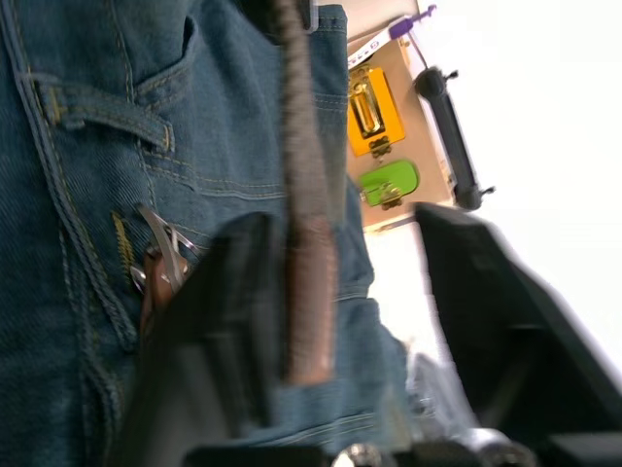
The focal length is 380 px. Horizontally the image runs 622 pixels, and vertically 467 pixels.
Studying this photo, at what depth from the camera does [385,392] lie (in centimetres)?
31.4

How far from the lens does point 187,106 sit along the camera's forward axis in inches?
8.36

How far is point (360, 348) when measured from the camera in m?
0.31

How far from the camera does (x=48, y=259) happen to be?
0.382 feet

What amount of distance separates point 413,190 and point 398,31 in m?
0.21

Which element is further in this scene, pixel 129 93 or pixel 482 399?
pixel 129 93

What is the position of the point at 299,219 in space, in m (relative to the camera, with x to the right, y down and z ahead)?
(-0.003, -0.003, 0.095)

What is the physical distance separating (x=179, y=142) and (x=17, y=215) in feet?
0.31

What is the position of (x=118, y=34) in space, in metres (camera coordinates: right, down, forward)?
(-0.083, -0.084, 0.163)

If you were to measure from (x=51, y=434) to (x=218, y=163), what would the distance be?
158mm

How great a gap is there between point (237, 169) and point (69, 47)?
11.7 cm

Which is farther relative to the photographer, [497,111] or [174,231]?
[497,111]

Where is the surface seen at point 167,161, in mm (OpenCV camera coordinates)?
(-68, -33, 181)

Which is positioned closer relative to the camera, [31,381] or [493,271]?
[493,271]

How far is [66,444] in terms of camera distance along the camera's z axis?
10.3 cm

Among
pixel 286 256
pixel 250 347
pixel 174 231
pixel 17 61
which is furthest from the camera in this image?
pixel 174 231

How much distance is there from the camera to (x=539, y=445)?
63mm

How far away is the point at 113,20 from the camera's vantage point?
163 mm

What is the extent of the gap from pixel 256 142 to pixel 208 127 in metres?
0.06

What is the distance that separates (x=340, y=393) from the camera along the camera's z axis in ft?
0.88

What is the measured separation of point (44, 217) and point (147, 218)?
3.5 cm

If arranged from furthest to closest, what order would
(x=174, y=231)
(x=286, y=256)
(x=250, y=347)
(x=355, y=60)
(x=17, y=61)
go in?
1. (x=355, y=60)
2. (x=174, y=231)
3. (x=17, y=61)
4. (x=286, y=256)
5. (x=250, y=347)

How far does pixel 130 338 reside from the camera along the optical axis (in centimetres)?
12.6
